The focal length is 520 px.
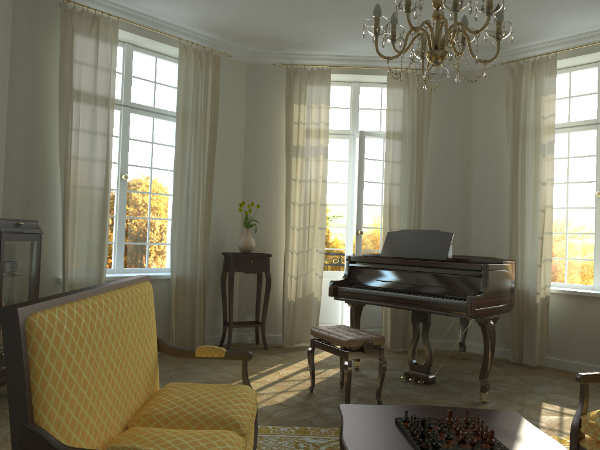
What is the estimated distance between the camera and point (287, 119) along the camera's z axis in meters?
6.35

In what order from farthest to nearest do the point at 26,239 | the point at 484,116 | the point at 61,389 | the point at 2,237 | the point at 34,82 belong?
1. the point at 484,116
2. the point at 34,82
3. the point at 26,239
4. the point at 2,237
5. the point at 61,389

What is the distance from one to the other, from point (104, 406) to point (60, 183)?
141 inches

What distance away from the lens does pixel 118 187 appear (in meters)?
5.67

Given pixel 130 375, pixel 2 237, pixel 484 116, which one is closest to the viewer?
pixel 130 375

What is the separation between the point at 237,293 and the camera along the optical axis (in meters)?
6.46

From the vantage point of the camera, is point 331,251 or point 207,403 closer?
point 207,403

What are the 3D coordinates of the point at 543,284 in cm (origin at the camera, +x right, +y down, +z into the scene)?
(263, 64, 561)

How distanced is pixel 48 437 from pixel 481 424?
166 cm

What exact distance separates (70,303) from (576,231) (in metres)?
5.67

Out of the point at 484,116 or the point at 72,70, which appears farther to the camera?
the point at 484,116

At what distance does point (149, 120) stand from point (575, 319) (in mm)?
5170

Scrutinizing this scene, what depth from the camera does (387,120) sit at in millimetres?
6352

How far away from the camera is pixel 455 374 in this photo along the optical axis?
5227 millimetres

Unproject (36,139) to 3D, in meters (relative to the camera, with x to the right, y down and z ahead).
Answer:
(-2.43, -0.79, 4.80)

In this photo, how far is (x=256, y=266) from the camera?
19.8 ft

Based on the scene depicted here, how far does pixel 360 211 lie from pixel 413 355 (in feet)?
6.84

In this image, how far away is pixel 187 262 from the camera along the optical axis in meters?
5.75

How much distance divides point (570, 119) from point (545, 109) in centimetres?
55

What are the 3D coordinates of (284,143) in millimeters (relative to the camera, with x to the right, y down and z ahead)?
(-195, -1018, 6520)

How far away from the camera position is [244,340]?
21.1 ft

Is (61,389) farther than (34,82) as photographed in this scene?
No

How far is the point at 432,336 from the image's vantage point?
21.2ft
